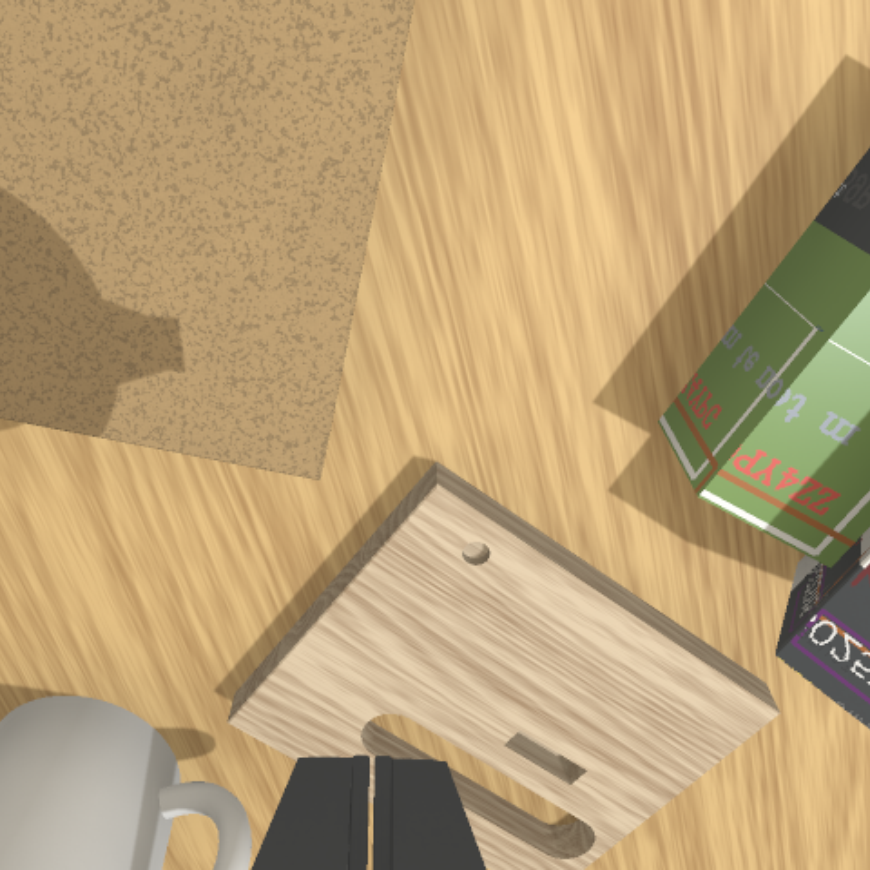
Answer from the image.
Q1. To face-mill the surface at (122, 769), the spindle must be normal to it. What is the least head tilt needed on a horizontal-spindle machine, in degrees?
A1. 3°.

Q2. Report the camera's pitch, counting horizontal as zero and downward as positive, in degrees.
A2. 64°.

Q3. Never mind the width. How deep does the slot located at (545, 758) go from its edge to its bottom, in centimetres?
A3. 1.0 cm.

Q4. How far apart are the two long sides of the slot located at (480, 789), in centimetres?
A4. 2.0 cm.

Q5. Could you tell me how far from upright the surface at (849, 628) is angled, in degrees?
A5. 61°.

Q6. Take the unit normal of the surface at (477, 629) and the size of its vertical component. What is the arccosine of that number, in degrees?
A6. 0°.

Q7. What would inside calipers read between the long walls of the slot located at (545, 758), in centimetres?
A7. 0.8 cm.

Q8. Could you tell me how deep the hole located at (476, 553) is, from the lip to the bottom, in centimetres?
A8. 0.4 cm.

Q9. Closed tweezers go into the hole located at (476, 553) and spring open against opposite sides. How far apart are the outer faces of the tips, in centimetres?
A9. 0.8 cm.

